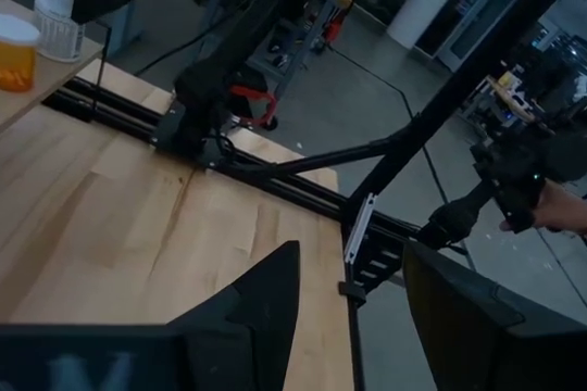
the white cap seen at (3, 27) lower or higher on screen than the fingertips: higher
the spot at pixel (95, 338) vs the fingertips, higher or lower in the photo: lower
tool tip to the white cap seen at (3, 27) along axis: 11.3 in
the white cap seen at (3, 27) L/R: left
